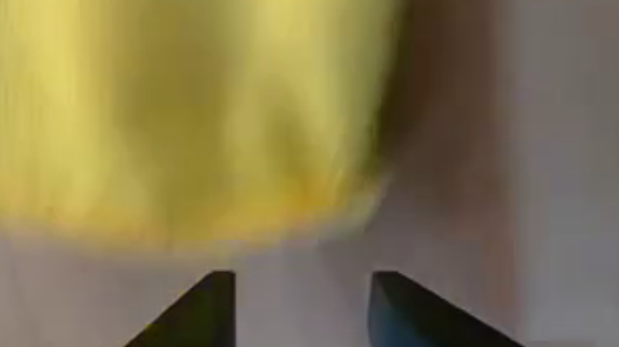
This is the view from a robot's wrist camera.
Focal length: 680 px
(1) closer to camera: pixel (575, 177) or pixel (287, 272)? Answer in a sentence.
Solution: In the depth comparison of pixel (575, 177) and pixel (287, 272), the closer one is pixel (575, 177).
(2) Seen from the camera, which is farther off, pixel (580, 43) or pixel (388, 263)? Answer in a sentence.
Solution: Of pixel (580, 43) and pixel (388, 263), the one with the larger depth is pixel (388, 263).
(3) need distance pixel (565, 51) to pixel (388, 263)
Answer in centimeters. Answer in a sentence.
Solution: The estimated distance from pixel (388, 263) to pixel (565, 51) is 4.8 centimetres.
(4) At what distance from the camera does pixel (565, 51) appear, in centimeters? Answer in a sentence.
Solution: The image puts pixel (565, 51) at a depth of 10.7 centimetres.
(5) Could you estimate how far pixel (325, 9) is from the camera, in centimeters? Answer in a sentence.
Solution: As far as I can tell, pixel (325, 9) is 10.2 centimetres from the camera.
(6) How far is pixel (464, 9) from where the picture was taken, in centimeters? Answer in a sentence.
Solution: The range from the camera to pixel (464, 9) is 10.8 centimetres.
